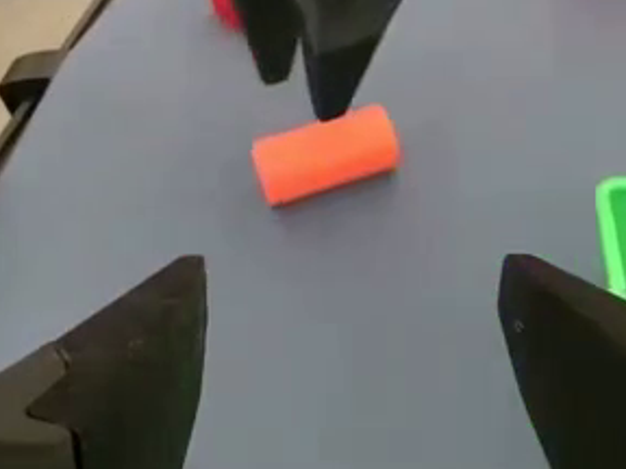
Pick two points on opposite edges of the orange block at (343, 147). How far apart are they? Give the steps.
True span ≈ 6.1 cm
Opposite edges: (259, 175), (394, 132)
Apparent span = √((394 − 259)² + (175 − 132)²) = 142 px
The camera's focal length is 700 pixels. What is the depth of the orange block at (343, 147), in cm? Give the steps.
Distance = focal length × true span ÷ apparent span = 700 × 6.1 ÷ 142 = 30.1 cm
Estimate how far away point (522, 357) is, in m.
0.097
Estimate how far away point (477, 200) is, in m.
0.299
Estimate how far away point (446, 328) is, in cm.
26.0
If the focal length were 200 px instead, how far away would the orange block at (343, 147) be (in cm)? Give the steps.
Distance = focal length × true span ÷ apparent span = 200 × 6.1 ÷ 142 = 8.6 cm
